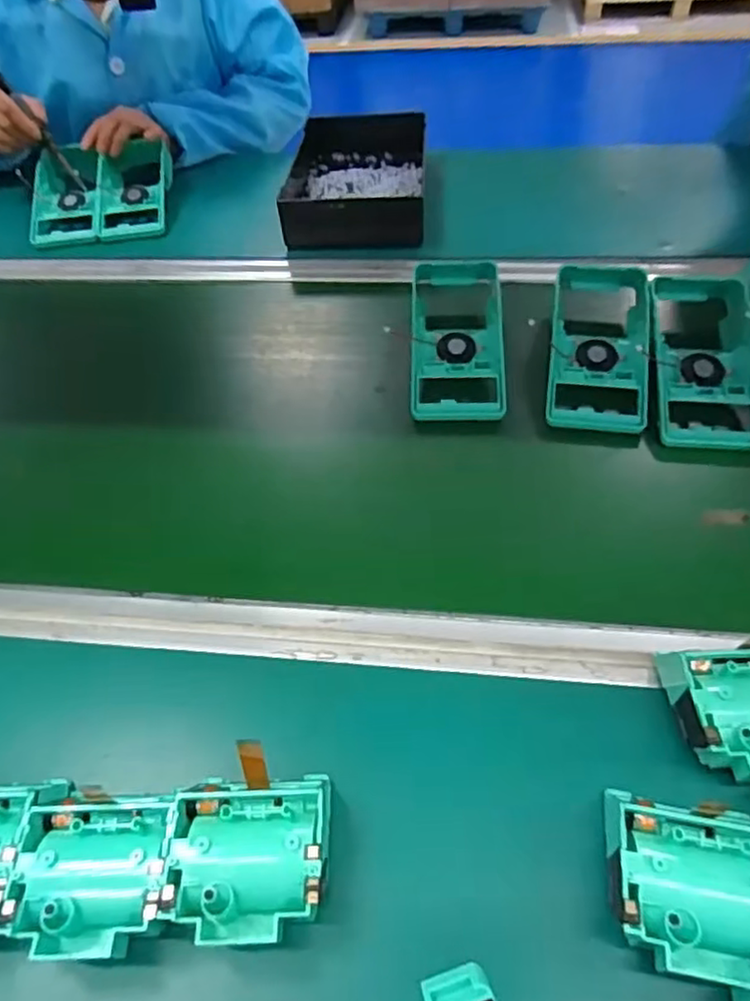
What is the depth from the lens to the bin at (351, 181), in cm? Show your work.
Edges: (277, 197), (423, 196)
True span parallel to the image plane ≈ 18.1 cm
Span in the image = sqrt((423 - 277)^2 + (197 - 196)^2) = 146 px
Focal length ≈ 660 px
Distance = focal length * true span / span in the image = 660 * 18.1 / 146 = 81.8 cm
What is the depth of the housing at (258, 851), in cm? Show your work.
Edges: (239, 783), (239, 947)
True span parallel to the image plane ≈ 8.1 cm
Span in the image = 947 - 783 = 164 px
Distance = focal length * true span / span in the image = 660 * 8.1 / 164 = 32.6 cm
